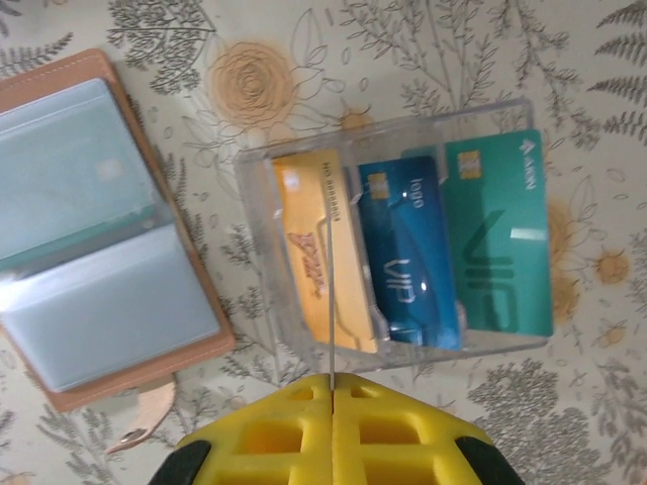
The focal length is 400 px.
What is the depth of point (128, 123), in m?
0.185
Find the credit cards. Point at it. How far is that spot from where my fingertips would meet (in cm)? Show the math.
Where the fingertips would meet: pixel (331, 392), depth ≈ 9.3 cm
Credit cards: pixel (409, 254), depth ≈ 16.9 cm
Forward = object depth - fingertip depth = 16.9 - 9.3 = 7.6 cm
Right of the fingertips ≈ 3.4 cm
Down from the fingertips ≈ -3.1 cm
Straight-line distance = √(forward² + right² + down²) = √(7.6² + 3.4² + (-3.1)²) = 8.9 cm
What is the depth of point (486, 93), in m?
0.202
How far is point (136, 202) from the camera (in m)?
0.185
